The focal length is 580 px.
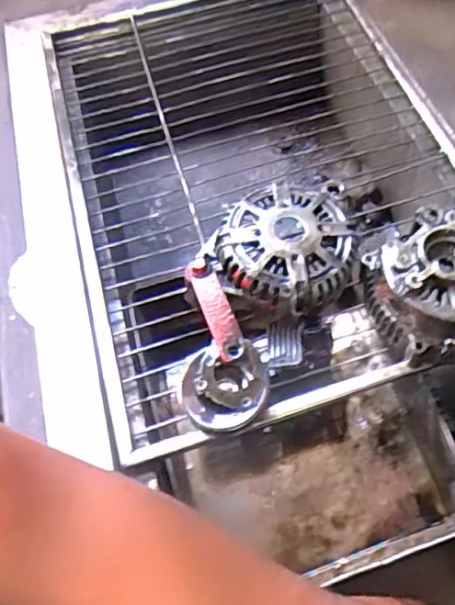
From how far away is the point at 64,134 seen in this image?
2.199 ft

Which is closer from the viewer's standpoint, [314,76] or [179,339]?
[179,339]

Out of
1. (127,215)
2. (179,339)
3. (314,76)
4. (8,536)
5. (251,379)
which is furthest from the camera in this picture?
(314,76)

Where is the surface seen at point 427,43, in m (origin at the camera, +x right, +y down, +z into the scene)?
(0.258, -0.334, 0.705)

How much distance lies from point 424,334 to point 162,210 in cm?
30.3

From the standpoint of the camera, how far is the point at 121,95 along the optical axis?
0.71 meters

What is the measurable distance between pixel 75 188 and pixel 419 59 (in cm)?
45.2

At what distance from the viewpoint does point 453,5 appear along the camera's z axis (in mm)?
725

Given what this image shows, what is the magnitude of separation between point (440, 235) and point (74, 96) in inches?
18.81

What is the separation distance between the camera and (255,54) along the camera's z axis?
2.368 feet

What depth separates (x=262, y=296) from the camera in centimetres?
52.8

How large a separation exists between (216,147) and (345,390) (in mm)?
329

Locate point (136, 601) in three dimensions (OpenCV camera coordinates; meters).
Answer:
(-0.054, 0.179, 0.379)

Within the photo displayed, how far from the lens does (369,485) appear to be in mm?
658

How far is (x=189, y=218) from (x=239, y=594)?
1.173 feet

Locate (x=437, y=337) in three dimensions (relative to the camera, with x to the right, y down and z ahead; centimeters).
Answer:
(18.2, 3.0, 49.8)

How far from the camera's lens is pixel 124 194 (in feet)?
2.15

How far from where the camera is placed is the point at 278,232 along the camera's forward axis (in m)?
0.54

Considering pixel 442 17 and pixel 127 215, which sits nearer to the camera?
pixel 127 215

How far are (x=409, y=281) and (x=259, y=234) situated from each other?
0.14 m

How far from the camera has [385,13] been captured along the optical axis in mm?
732

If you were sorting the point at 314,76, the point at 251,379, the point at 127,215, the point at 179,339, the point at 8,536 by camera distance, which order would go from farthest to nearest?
the point at 314,76
the point at 127,215
the point at 179,339
the point at 251,379
the point at 8,536

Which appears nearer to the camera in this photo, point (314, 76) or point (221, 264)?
point (221, 264)
